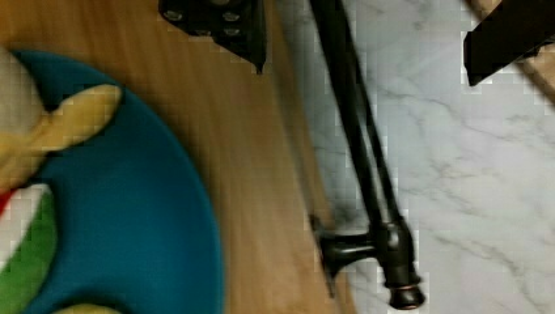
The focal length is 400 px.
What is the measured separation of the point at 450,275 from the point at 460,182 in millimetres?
78

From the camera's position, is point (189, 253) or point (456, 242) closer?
point (189, 253)

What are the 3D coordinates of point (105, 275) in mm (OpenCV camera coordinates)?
(-106, 73, 241)

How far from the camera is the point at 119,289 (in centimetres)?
23.9

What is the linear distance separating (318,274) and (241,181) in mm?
67

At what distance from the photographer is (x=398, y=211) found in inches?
10.17

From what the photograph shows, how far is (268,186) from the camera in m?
0.226

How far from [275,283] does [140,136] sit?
0.111m

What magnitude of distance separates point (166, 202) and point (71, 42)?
114 millimetres

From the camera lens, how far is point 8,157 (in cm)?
20.8

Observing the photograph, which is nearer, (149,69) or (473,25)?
(149,69)

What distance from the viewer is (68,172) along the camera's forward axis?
0.242m

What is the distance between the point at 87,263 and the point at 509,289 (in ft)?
1.039

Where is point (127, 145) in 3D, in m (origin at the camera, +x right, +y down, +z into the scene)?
(-0.088, -0.004, 0.230)

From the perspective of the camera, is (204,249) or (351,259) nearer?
(204,249)

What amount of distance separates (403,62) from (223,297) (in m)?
0.237

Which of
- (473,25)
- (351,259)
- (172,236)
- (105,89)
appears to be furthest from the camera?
(473,25)

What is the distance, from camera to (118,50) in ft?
0.785

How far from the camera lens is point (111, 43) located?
9.45 inches

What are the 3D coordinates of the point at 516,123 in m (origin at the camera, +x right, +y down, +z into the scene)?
(0.186, -0.023, 0.324)

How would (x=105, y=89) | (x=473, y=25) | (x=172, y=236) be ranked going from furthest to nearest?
(x=473, y=25) > (x=172, y=236) > (x=105, y=89)

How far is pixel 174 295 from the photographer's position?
0.232m

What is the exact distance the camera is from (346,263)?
25.7cm
